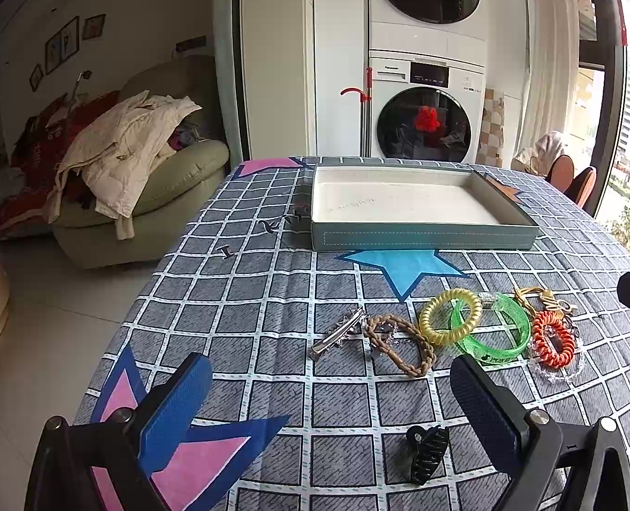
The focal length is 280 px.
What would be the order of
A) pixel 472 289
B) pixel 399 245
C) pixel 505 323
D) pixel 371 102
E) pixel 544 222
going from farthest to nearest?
1. pixel 371 102
2. pixel 544 222
3. pixel 399 245
4. pixel 472 289
5. pixel 505 323

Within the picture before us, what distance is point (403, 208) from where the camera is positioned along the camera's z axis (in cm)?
38.4

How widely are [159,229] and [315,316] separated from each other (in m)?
1.008

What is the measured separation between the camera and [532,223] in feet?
0.972

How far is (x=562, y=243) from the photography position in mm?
310

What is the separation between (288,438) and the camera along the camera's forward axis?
0.150 m

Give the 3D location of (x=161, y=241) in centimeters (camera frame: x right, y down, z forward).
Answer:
(-63.0, -6.5, 104.7)

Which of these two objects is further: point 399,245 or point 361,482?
point 399,245

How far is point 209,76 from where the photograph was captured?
1165mm

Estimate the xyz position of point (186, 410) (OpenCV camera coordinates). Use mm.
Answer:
(-45, 52, 80)

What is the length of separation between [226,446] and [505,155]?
181.4 centimetres

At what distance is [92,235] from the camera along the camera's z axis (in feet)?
3.195

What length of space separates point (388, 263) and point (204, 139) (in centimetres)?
128.2

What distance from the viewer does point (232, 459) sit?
136mm

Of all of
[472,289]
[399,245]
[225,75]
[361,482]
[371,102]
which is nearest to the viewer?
[361,482]

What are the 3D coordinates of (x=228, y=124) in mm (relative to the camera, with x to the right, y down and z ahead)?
(-388, -591, 1138)

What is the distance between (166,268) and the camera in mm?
303

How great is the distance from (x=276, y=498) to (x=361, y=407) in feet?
0.267

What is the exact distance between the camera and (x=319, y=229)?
29.7 cm

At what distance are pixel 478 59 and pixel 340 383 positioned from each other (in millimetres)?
1559

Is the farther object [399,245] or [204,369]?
[399,245]

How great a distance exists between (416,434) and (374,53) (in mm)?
1459
